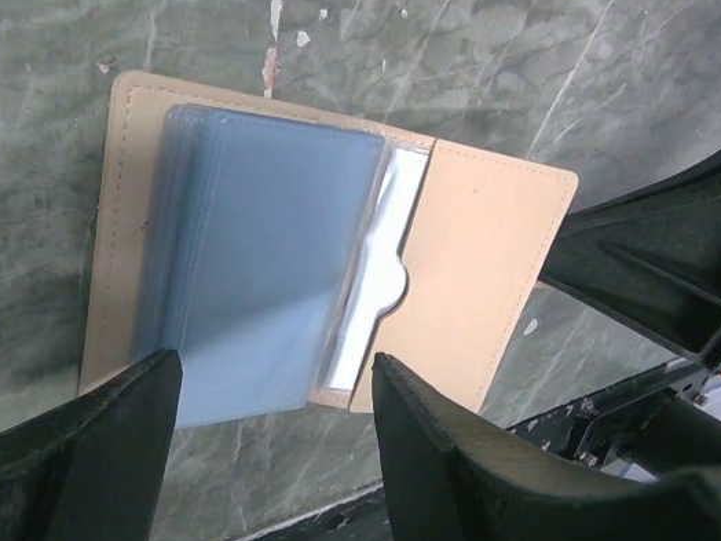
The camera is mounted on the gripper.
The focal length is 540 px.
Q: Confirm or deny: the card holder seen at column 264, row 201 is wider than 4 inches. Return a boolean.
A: false
